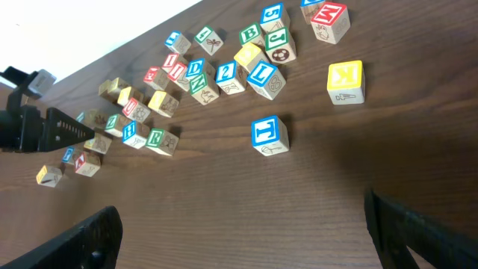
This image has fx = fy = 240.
Question: In pixel coordinates with the origin at the top-left and y increasing downward, which has the smaller y value: the blue-faced cube at pixel (269, 135) or the wooden cube at pixel (346, 81)?
Answer: the wooden cube

Question: Scanning this photo from bottom to top, which do you reach first, the blue-faced cube at pixel (269, 135) or the wooden cube at pixel (346, 81)?
Answer: the blue-faced cube

Question: If the gripper were lined up over the wooden cube at pixel (346, 81) but meant to reach the blue-faced cube at pixel (269, 135), which way should it shift in the image, right or left?
Answer: left

Question: With the camera turned upside down around its lens axis, which side of the blue-faced cube at pixel (269, 135) would the wooden cube at pixel (346, 81) be on, right or left?
Answer: left

